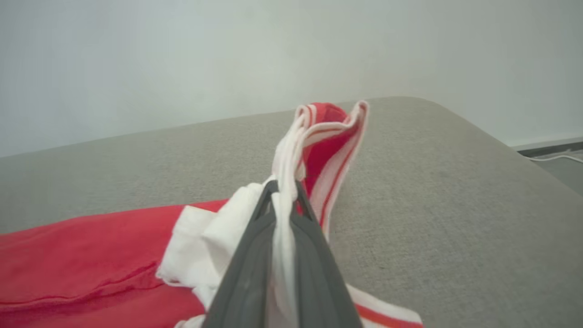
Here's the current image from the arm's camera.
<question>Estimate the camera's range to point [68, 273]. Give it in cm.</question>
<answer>It's about 14.5 cm away.</answer>
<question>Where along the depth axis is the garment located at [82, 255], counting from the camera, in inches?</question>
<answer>Depth: 6.1 in.</answer>
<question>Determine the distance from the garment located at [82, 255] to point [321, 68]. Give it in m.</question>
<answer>Best guess: 0.476 m.</answer>
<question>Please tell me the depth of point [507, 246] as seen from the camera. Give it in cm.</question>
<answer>About 14.8 cm.</answer>
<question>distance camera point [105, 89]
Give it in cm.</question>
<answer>About 46.5 cm.</answer>
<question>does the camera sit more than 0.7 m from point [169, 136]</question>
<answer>No</answer>
